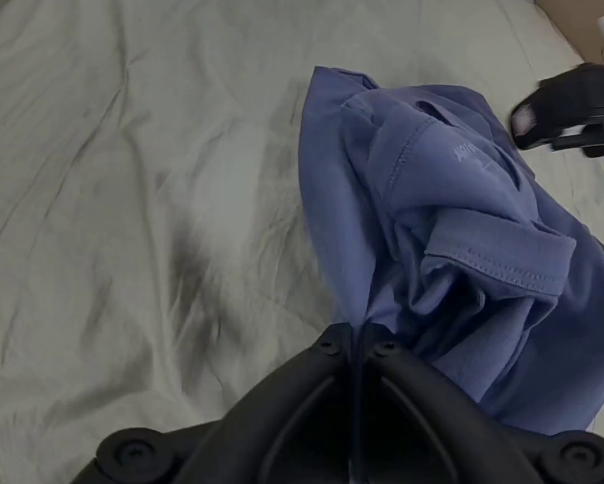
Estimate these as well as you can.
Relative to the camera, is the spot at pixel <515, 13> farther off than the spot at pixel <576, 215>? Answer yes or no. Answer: Yes.
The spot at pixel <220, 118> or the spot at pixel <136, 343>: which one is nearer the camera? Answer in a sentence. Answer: Comparing how far the spot at pixel <220, 118> and the spot at pixel <136, 343> are from the camera, the nearer is the spot at pixel <136, 343>.
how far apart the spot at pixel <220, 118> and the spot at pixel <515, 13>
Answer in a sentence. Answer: The Euclidean distance from the spot at pixel <220, 118> to the spot at pixel <515, 13> measures 767 millimeters.
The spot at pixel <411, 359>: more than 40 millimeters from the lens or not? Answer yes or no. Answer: Yes.
